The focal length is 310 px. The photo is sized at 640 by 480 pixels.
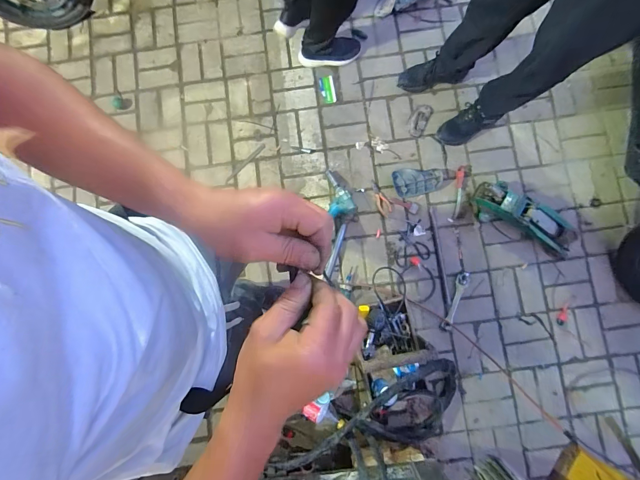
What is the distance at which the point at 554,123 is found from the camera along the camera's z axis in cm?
130.8

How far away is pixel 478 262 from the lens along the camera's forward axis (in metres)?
1.25

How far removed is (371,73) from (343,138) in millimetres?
319

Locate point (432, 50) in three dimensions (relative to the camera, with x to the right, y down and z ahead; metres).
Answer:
(0.477, -0.805, 1.331)

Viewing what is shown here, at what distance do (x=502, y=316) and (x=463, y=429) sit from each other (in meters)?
0.45

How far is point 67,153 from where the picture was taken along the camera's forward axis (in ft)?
0.86

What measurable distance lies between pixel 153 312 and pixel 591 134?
1.67 m

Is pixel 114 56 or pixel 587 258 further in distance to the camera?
pixel 114 56

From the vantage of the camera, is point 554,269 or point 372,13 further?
point 372,13

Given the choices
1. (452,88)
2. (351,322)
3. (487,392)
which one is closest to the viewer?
(351,322)

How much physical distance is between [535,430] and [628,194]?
0.98 m

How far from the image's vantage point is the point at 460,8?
135.0cm

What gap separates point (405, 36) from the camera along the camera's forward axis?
1.36 meters

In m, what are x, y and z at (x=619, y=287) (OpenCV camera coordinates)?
(1.173, 0.186, 1.223)

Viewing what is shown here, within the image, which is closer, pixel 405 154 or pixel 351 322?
pixel 351 322

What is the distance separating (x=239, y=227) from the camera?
23.8 cm

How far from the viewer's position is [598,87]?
132.6 centimetres

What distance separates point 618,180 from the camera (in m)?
1.25

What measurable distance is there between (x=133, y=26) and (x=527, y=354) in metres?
2.18

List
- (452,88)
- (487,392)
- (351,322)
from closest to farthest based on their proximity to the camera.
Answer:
(351,322) < (487,392) < (452,88)

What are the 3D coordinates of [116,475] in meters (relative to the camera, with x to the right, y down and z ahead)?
(-0.221, 0.257, 0.341)

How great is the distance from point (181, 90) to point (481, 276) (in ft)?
4.89

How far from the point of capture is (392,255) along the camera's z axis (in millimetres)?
1259
